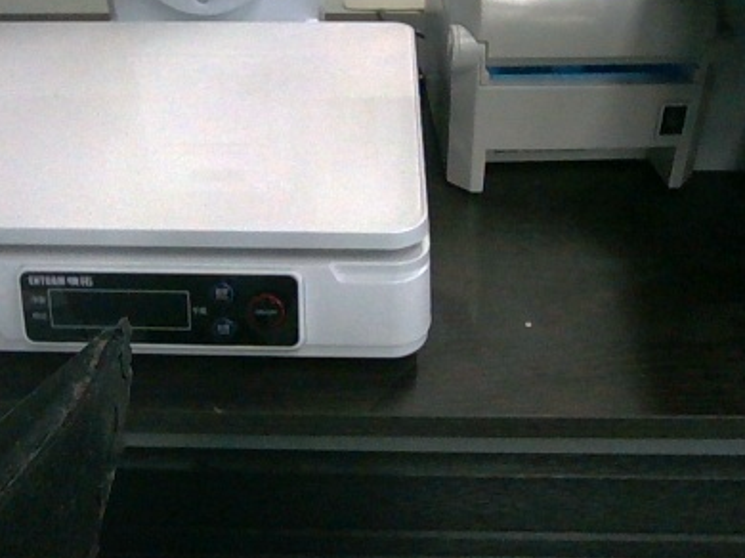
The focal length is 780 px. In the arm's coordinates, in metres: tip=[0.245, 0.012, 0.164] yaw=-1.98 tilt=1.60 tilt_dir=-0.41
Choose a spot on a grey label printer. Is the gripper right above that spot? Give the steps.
Grey label printer: pixel (574, 37)
Going straight down, the gripper lands: below the image
Error right in the image ~ 0.114 m
Error up in the image ~ 0.394 m
Image right, in the arm's axes = (cos(yaw), sin(yaw)) = (cos(-1.98), sin(-1.98)) = (-0.398, -0.917)
Image up, in the arm's axes = (-sin(yaw), cos(yaw)) = (0.917, -0.398)
Move = error right * image right + error up * image up = 0.114 * (-0.398, -0.917) + 0.394 * (0.917, -0.398) = (0.316, -0.261) m
Target = tip + move = (0.245, 0.012) + (0.316, -0.261) = (0.561, -0.249) m
Length of the move = sqrt(0.316**2 + (-0.261)**2) = 0.410 m
Lined up (within 0.02 m)? 0.410 >= 0.02, so no
